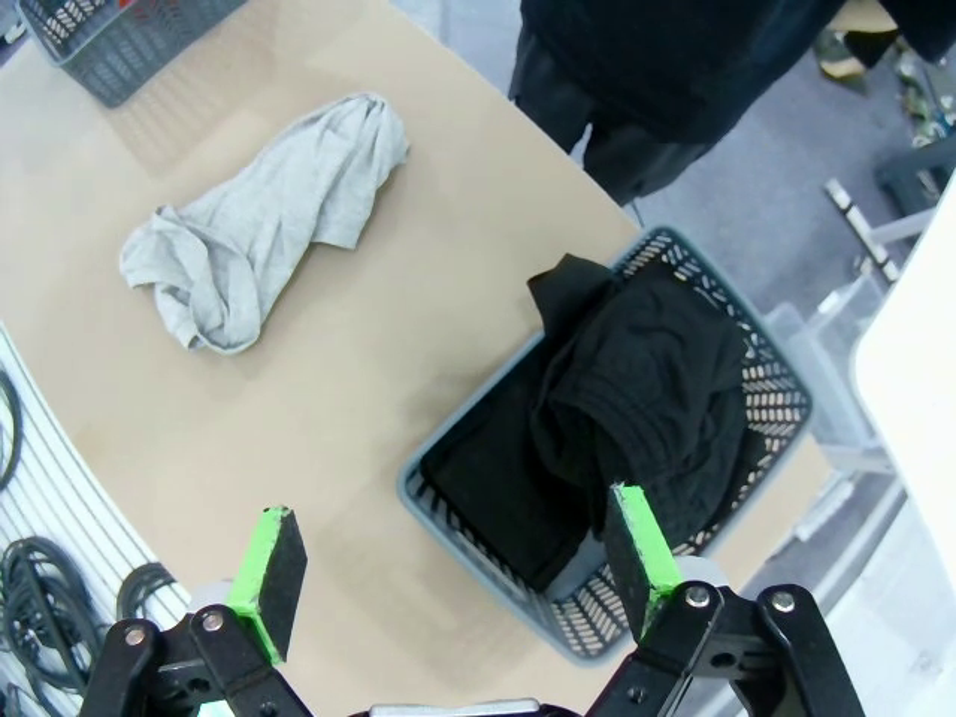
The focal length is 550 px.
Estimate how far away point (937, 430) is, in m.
0.571
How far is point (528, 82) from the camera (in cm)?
73.4
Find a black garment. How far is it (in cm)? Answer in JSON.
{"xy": [638, 404], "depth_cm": 35.2}
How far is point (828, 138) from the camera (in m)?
1.590
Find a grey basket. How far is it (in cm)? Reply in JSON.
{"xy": [586, 623], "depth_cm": 43.8}
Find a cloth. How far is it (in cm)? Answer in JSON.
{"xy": [220, 257], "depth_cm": 46.0}
